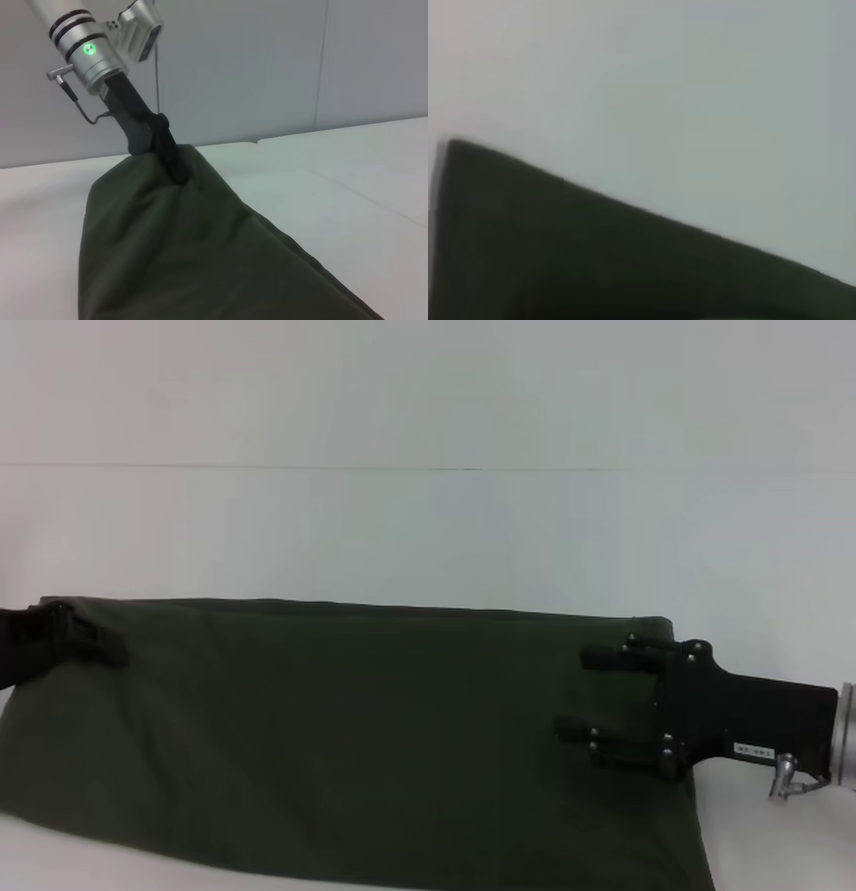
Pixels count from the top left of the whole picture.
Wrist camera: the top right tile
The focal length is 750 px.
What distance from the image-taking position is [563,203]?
23.9 centimetres

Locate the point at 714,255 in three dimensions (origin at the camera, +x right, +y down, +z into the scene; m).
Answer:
(0.026, 0.034, 0.265)

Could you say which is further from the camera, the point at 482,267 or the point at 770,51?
the point at 770,51

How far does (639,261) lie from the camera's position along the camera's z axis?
247 millimetres

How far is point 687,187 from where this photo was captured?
0.270m

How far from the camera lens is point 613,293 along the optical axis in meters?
0.238

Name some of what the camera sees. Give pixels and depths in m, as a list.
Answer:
- shirt (560, 303): 0.228 m
- table (719, 43): 0.308 m

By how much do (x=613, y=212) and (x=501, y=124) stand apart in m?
0.046

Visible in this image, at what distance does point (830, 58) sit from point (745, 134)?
78 millimetres

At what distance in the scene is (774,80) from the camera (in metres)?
0.319

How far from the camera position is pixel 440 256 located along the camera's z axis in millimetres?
211

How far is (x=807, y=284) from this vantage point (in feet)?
0.938

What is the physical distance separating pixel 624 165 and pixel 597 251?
0.034 meters

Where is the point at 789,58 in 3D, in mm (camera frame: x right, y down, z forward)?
(65, -45, 330)

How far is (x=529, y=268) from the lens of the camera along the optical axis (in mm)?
226

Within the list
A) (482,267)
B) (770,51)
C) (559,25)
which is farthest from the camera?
(770,51)

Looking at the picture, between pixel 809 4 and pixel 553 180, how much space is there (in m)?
0.175

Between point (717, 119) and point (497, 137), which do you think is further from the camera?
point (717, 119)
